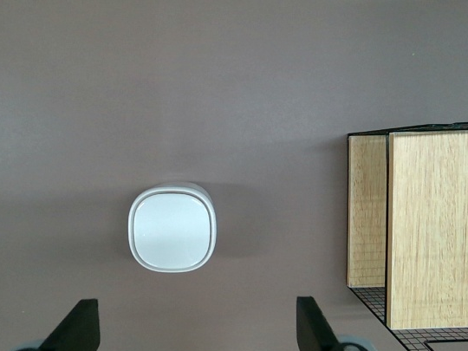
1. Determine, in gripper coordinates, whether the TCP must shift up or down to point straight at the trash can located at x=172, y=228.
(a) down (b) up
a
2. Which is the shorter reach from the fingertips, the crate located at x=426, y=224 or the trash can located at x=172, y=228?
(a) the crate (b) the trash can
b
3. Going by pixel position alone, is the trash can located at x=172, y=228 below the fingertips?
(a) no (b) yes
a
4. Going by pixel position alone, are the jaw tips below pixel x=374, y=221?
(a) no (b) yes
b
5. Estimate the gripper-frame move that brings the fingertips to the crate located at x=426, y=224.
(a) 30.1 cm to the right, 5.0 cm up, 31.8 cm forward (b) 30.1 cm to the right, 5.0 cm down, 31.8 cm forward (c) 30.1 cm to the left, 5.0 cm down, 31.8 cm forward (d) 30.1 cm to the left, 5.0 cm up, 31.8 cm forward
b
